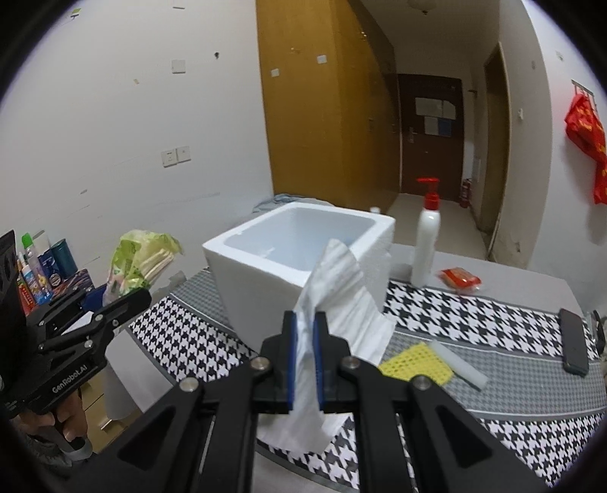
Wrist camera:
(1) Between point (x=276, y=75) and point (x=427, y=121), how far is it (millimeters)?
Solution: approx. 2764 mm
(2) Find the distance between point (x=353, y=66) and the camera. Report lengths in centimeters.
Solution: approx. 123.7 cm
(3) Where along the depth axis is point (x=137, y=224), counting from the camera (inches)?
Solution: approx. 35.8 in
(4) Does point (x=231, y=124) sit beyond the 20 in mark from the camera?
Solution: yes
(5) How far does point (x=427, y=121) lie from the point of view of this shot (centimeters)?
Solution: approx. 279.2 cm
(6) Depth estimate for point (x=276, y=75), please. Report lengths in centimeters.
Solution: approx. 124.8 cm
